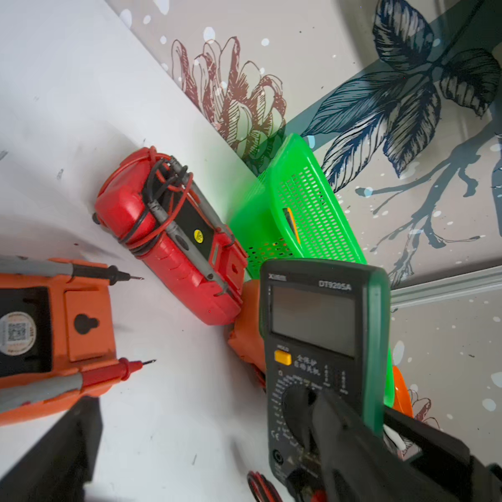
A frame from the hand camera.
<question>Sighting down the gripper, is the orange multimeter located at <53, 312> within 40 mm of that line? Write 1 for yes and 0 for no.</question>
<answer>0</answer>
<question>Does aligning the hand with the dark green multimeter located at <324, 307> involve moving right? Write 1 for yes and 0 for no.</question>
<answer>1</answer>
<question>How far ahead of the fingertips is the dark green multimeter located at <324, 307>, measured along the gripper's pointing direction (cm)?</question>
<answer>8.2 cm</answer>
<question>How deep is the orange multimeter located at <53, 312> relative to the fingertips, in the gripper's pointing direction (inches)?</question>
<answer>2.5 in</answer>
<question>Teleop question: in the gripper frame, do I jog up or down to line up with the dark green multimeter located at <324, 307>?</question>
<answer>down</answer>
